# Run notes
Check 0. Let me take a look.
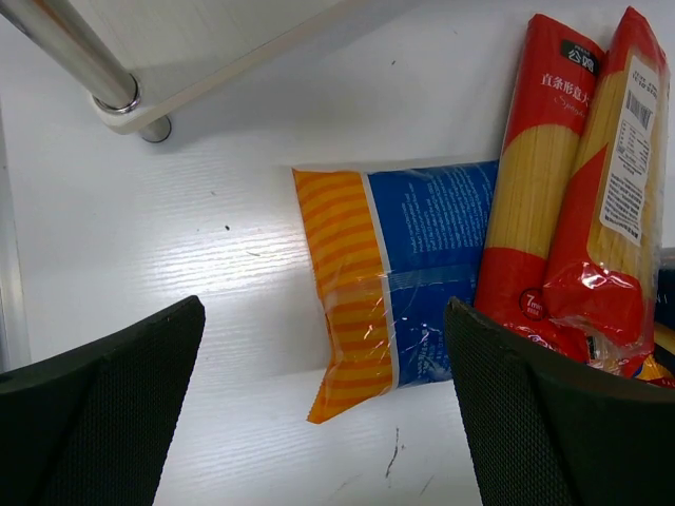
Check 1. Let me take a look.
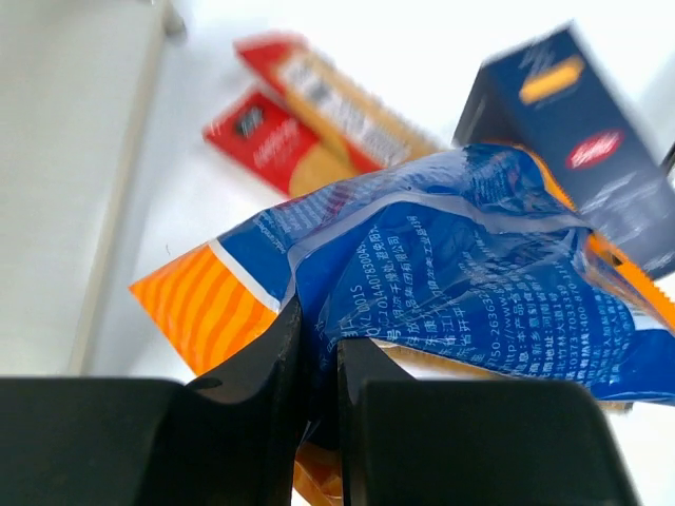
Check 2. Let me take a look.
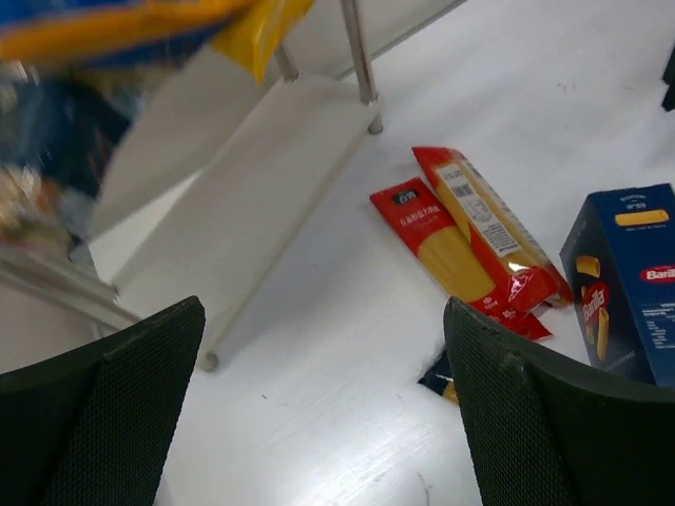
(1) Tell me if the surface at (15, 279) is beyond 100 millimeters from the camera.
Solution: Yep
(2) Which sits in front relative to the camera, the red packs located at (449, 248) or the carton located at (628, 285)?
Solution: The carton is nearer.
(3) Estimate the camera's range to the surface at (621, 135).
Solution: Somewhere near 597 millimeters.
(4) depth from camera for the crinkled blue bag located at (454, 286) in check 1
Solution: Maybe 131 millimeters.
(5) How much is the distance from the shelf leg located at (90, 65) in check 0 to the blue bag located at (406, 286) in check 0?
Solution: It's about 214 millimeters.
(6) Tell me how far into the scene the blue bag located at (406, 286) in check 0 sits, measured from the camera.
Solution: I'd estimate 271 millimeters.
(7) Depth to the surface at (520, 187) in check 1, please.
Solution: It's about 213 millimeters away.
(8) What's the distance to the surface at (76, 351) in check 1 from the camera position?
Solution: 381 millimeters.
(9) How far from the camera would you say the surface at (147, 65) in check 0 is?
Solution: About 261 millimeters from the camera.
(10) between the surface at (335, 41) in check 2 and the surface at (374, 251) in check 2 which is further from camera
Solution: The surface at (335, 41) in check 2, I'd say.
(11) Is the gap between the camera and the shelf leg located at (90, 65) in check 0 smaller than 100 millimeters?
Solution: Nope
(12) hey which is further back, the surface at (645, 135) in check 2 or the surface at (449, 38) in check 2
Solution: The surface at (449, 38) in check 2, it's more distant.
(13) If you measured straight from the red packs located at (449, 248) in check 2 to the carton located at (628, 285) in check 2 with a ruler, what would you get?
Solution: That's roughly 214 millimeters.
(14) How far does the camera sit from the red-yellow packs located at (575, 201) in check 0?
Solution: 271 millimeters.
